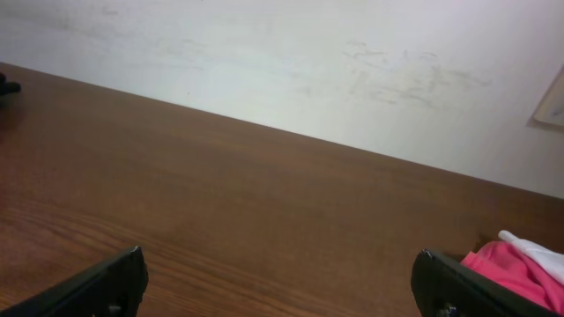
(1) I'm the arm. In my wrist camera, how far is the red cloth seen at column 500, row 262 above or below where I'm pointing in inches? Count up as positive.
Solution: -7.5
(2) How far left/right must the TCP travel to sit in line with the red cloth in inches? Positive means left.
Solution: -10.6
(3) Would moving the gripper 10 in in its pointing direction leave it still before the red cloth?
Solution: no
